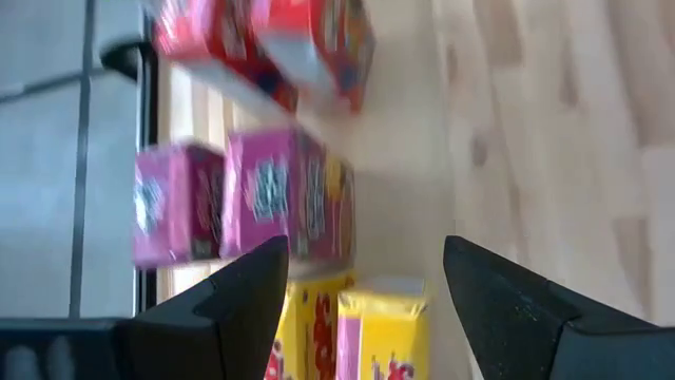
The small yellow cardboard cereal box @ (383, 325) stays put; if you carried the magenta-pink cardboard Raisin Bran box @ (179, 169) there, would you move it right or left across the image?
Right.

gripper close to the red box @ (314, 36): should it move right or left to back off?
Right.

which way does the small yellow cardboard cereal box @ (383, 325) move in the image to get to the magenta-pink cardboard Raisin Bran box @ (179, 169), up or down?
Up.

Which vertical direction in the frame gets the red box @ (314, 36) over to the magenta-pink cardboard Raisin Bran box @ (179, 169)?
Down.

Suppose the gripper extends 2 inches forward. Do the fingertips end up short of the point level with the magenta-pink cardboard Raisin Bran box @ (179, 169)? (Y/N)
Y.

